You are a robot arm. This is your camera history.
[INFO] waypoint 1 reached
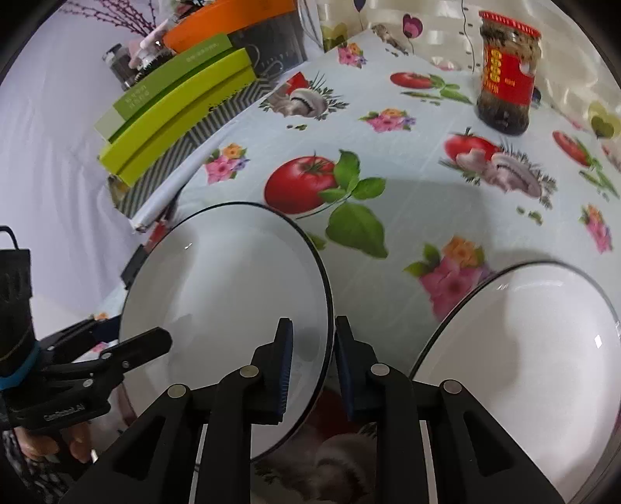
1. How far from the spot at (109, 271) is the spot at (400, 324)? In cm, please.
120.9
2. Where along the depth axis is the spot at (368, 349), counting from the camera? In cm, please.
9.0
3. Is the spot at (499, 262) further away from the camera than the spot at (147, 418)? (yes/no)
yes
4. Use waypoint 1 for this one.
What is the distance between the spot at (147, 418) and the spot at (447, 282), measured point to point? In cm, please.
15.5
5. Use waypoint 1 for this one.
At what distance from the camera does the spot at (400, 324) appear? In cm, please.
12.3
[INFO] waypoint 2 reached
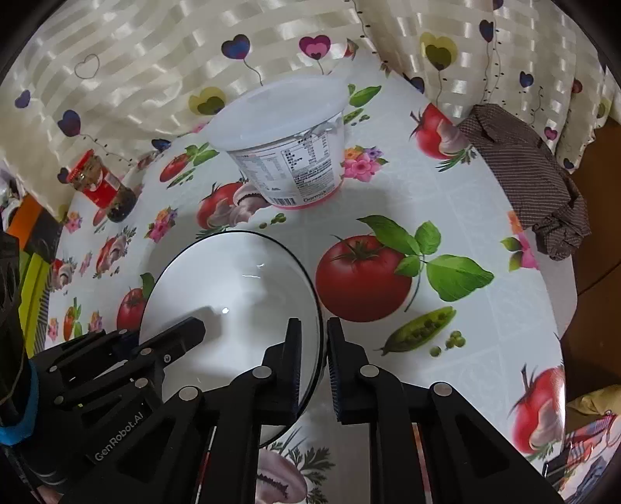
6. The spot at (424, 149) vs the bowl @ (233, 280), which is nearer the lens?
bowl @ (233, 280)
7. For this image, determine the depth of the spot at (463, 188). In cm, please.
16.1
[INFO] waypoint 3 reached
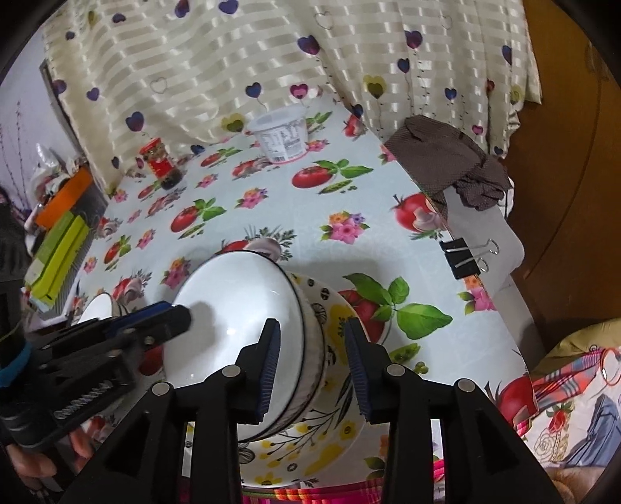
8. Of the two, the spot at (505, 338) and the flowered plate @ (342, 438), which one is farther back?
spot at (505, 338)
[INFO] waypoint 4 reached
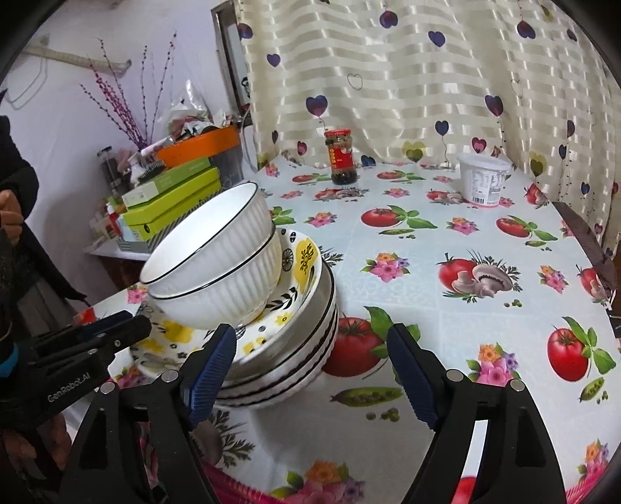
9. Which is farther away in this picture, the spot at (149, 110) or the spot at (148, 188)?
spot at (149, 110)
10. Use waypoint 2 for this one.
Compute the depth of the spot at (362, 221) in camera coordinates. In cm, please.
18.8
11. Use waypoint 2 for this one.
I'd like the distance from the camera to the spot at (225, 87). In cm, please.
30.7
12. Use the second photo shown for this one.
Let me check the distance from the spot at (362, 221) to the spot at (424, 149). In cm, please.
10.0
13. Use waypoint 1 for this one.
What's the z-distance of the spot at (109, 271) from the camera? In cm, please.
82.3
